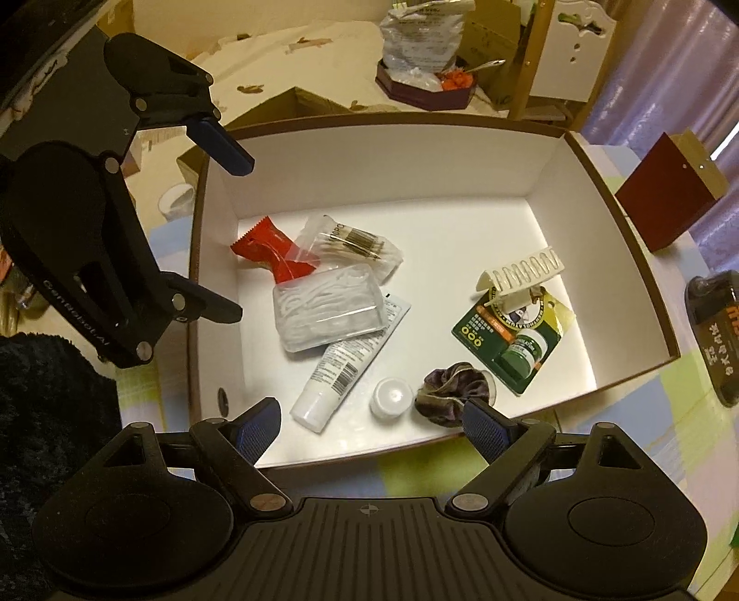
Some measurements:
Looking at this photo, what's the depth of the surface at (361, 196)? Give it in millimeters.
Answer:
335 mm.
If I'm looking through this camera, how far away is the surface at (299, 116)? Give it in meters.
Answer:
0.727 m.
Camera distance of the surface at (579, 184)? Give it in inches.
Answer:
10.8 in.
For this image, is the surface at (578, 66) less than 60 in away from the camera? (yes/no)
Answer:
Yes.
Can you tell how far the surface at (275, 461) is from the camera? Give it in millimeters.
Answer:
250 mm.
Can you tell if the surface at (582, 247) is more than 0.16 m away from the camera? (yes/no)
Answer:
Yes.
